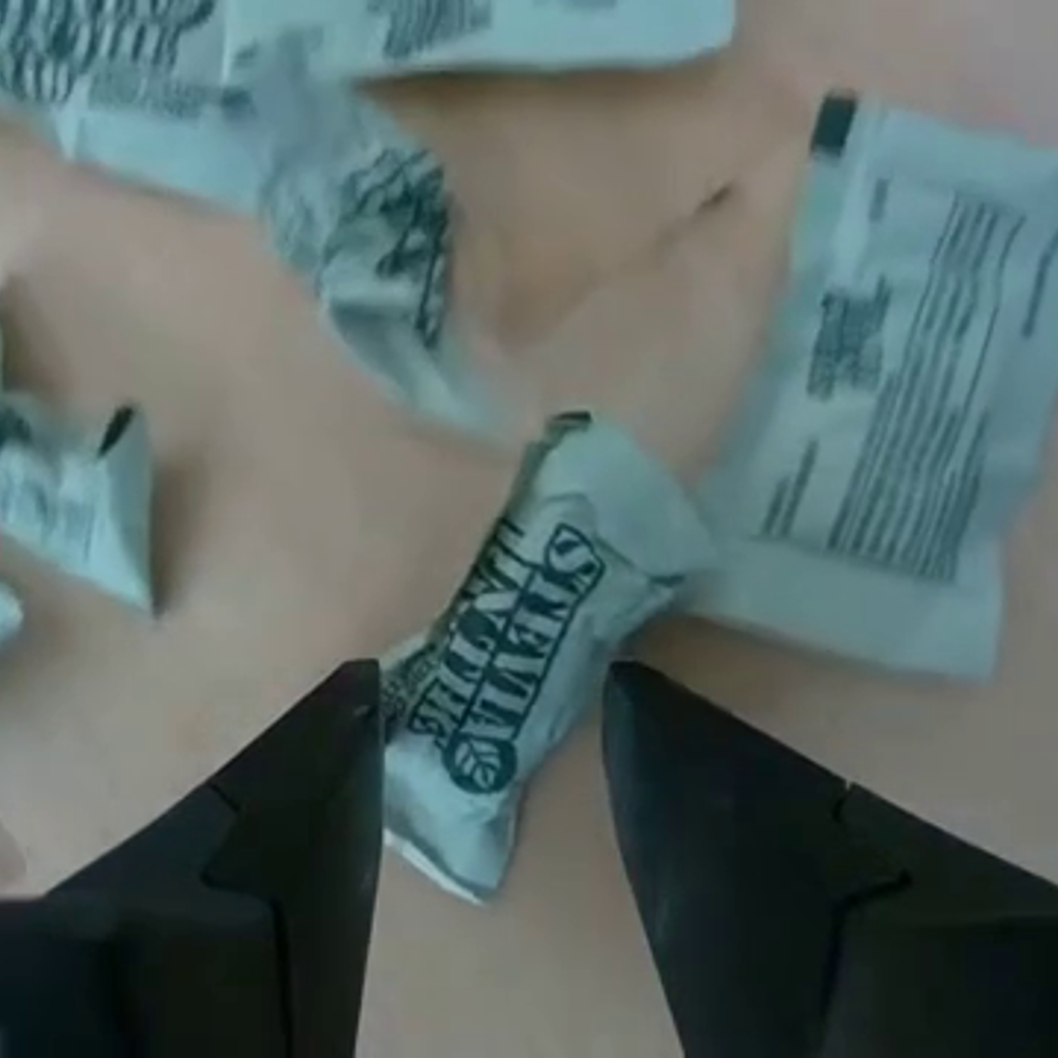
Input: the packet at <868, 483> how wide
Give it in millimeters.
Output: ~30 mm
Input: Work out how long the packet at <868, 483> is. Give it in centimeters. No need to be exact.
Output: ~6 cm
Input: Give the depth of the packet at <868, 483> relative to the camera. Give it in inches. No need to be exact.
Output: ~4 in
